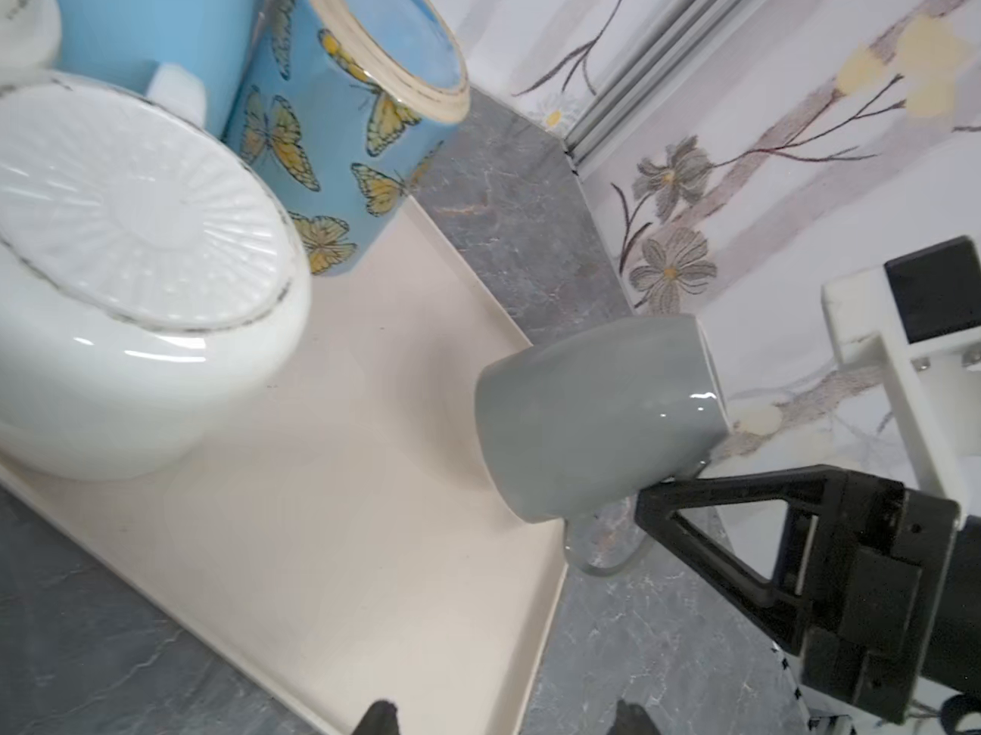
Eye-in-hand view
<question>If a marble started at the beige tray at x=330, y=544 and rolled straight toward the right edge of the photo, would it cross the photo's centre line?
[A] no
[B] yes</question>
<answer>[B]</answer>
<question>Would the centre of the photo get closer to the beige tray at x=330, y=544 if the beige tray at x=330, y=544 were nudged slightly leftward?
[A] no
[B] yes</question>
<answer>[A]</answer>
